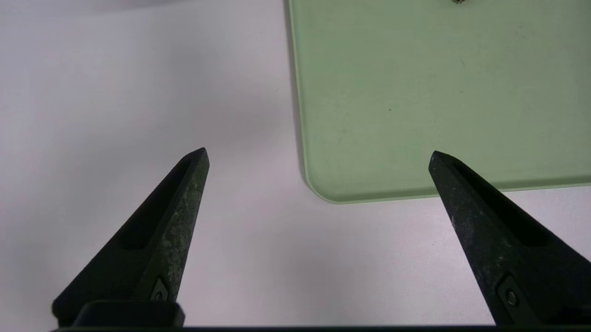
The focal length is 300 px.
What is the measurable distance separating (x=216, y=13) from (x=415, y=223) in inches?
11.64

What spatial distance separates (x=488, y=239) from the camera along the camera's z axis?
0.284ft

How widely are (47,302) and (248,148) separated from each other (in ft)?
0.996

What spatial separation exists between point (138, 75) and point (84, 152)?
4.22 inches

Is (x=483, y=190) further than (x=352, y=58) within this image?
No

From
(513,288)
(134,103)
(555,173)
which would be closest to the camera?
(513,288)

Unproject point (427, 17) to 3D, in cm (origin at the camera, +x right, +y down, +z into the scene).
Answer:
(12.7, -14.4, 28.2)

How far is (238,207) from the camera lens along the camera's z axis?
0.315 meters

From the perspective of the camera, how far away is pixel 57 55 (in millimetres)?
328

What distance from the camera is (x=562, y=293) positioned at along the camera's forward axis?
0.064 m

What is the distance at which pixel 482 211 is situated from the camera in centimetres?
8.8

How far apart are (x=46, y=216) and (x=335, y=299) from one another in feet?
1.120

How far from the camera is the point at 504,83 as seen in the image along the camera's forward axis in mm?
279

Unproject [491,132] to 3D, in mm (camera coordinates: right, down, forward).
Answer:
(188, -34, 283)

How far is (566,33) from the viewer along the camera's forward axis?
0.270 m

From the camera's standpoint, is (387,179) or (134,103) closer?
(387,179)

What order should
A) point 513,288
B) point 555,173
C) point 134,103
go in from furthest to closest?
1. point 134,103
2. point 555,173
3. point 513,288

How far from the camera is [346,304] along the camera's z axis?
0.309 metres

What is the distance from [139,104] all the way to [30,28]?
0.506 ft

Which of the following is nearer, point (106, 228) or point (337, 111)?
point (337, 111)

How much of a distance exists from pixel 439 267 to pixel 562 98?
0.640 feet

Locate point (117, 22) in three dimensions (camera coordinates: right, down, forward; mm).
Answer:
(-191, -157, 318)

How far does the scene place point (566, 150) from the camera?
0.276 m
